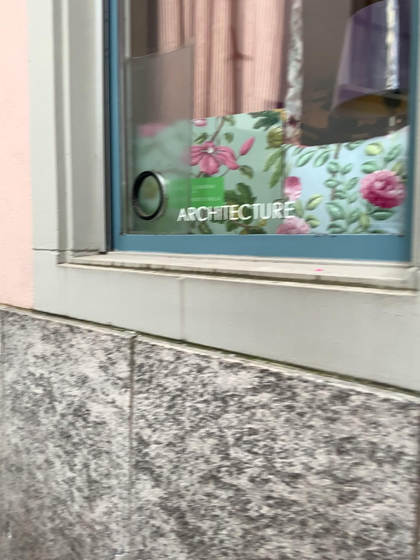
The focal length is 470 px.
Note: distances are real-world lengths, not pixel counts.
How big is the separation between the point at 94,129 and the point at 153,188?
231mm

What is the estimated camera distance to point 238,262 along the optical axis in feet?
3.03

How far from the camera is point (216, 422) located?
0.88 metres

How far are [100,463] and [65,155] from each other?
798 millimetres

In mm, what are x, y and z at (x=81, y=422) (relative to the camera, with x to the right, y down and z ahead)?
(-321, 371, 1165)

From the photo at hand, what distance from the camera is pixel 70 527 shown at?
1213 mm

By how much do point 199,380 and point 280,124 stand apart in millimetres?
686

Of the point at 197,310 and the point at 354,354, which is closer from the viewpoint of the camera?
the point at 354,354

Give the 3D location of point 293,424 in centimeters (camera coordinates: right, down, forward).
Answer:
(14, 25, 77)

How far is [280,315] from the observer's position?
0.80 meters

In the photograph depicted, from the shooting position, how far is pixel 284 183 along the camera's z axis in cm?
105

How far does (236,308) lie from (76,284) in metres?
0.51

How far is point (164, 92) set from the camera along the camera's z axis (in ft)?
4.93

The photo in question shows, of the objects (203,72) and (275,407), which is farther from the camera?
(203,72)

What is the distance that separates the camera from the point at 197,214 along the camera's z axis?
1.23 m

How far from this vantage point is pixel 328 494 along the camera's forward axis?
73cm

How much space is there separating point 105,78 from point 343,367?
3.41ft

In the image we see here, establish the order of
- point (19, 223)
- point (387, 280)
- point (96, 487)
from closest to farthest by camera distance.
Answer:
point (387, 280), point (96, 487), point (19, 223)

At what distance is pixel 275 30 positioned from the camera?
1.31 meters

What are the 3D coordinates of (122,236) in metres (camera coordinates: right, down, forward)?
(-0.25, -0.11, 1.33)

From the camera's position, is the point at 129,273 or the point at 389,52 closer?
the point at 389,52

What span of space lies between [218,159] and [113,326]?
0.54 meters

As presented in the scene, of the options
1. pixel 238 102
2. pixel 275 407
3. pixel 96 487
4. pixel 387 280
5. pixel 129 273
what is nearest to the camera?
pixel 387 280
